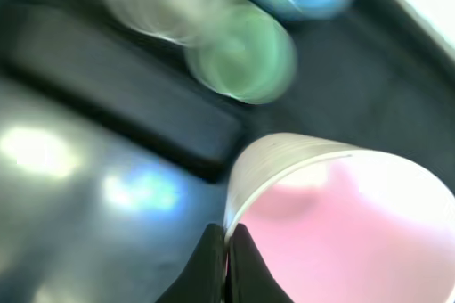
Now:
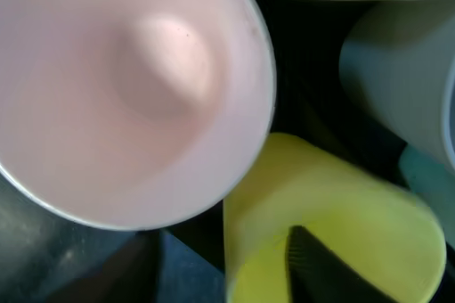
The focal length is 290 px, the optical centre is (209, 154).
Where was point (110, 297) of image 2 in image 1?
on the gripper
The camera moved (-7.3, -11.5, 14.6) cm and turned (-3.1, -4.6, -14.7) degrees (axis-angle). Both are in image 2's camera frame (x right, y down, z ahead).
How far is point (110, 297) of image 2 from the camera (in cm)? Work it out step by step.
Same point in image 1: it moves with the camera, so can't triangulate
Depth by eye ≈ 6.5 cm
